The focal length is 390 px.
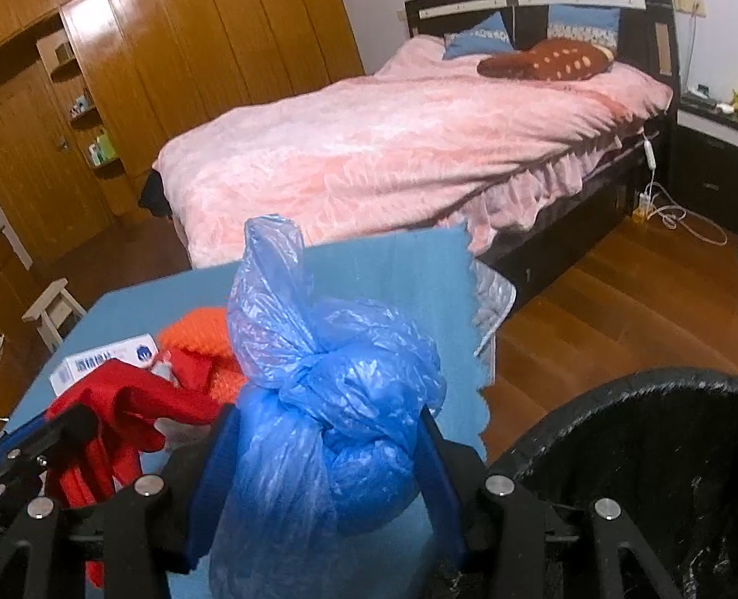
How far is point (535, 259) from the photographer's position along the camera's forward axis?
3.067 ft

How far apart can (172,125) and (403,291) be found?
2.96 meters

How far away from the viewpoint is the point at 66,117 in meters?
2.14

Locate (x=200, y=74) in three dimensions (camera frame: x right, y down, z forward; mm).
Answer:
(-1259, -1807, 2430)

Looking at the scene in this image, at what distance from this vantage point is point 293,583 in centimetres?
8.4

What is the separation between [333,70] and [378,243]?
3.27 m

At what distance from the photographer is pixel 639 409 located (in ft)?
0.67

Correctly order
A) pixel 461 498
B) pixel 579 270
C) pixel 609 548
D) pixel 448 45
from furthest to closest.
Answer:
pixel 448 45, pixel 579 270, pixel 461 498, pixel 609 548

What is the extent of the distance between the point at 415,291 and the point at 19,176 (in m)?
3.77

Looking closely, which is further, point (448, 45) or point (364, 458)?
point (448, 45)

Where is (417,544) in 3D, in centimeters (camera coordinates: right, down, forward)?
(3.1, 13.8, 18.4)

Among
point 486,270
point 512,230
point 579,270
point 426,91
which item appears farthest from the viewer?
point 426,91

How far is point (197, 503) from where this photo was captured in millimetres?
67

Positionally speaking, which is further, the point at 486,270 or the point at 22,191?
the point at 22,191

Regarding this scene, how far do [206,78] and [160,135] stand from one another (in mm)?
588

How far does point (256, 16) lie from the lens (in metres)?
2.43

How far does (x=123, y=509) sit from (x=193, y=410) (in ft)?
0.42

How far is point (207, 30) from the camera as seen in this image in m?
2.28

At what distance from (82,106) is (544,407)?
3.41m

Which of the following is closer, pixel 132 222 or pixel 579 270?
pixel 579 270

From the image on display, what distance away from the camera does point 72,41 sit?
1.70 metres

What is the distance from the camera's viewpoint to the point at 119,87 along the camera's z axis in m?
2.11

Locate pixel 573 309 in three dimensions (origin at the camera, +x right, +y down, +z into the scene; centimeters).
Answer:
(57.7, 2.0, 97.4)
